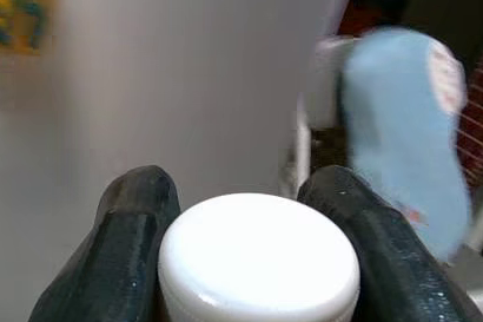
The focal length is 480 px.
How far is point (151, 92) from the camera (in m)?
0.35
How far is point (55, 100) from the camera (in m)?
0.32
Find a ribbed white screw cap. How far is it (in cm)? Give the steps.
Location: (258, 274)
Edge pixels: (163, 300), (356, 300)
Apparent span = 356 - 163 = 193 px
Physical span ≈ 2.5 cm
Distance = focal length · physical span / apparent span = 480 · 2.5 / 193 = 6.2 cm
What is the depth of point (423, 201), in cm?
91.4
